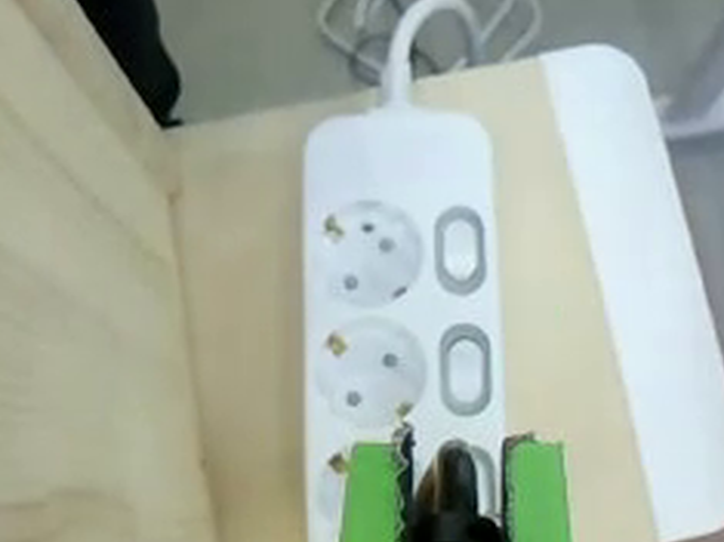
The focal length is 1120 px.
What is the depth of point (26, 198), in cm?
23.9
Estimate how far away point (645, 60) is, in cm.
150.9
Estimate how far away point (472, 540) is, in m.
0.14
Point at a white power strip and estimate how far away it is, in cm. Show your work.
Position in the image: (402, 275)
Edges: (305, 335), (499, 330)
Size in pixels = √((499 - 305)² + (335 - 330)²) = 194 px
Real size ≈ 6.7 cm
Depth = focal length × real size / size in pixels = 1120 × 6.7 / 194 = 38.7 cm
